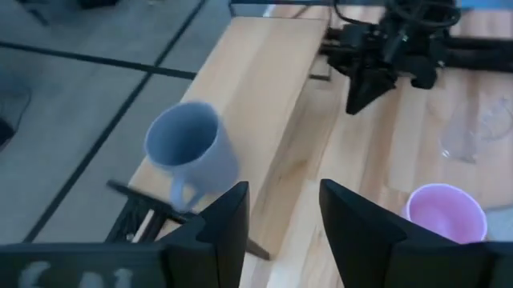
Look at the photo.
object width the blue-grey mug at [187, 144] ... 0.08 meters.
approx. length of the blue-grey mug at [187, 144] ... 0.11 meters.
